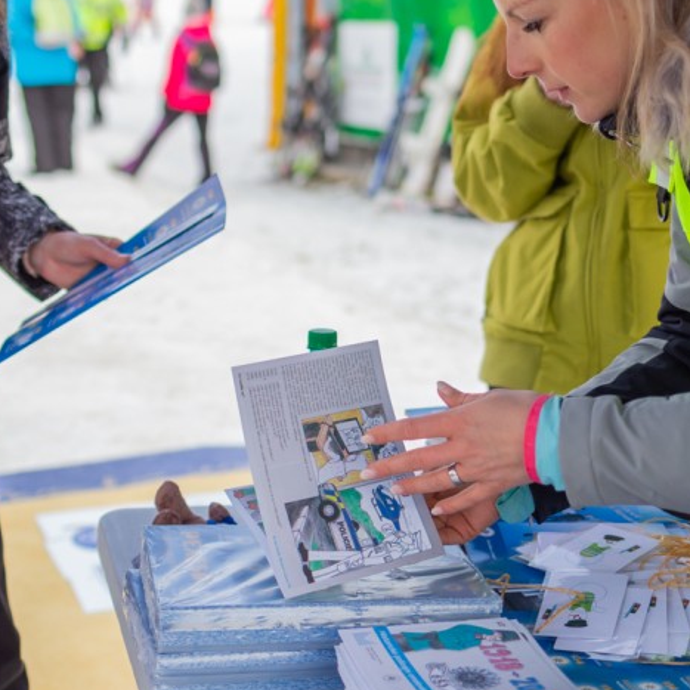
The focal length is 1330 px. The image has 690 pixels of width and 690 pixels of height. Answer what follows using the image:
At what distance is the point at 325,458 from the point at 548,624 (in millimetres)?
309

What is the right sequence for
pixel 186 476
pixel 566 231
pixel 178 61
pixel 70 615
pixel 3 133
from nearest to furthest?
1. pixel 3 133
2. pixel 566 231
3. pixel 70 615
4. pixel 186 476
5. pixel 178 61

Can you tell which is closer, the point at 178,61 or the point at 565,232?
the point at 565,232

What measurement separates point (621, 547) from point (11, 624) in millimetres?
1034

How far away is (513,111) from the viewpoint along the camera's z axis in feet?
8.79

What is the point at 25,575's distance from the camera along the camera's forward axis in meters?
3.53

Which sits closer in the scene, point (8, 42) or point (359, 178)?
point (8, 42)

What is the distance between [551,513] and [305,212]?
317 inches

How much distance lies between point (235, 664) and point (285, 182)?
32.4 ft

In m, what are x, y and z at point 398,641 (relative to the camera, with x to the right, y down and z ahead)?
(0.05, 0.30, 1.37)

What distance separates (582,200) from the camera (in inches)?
105

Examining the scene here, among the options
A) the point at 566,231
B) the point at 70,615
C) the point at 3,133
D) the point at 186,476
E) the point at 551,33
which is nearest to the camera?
the point at 551,33

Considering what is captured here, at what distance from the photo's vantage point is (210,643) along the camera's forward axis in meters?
1.40

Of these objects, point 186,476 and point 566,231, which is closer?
point 566,231

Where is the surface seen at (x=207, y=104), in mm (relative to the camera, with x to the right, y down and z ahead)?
(-1105, -1937, 10548)

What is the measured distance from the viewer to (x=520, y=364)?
2.76 metres

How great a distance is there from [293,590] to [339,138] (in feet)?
32.6

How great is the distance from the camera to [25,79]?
9.95 meters

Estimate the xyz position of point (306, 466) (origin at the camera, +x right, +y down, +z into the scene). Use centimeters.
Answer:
(-4, 14, 149)

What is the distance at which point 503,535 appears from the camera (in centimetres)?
180

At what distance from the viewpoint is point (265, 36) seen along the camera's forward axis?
25501 millimetres

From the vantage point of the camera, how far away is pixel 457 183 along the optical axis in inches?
113

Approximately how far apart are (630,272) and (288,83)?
892 cm
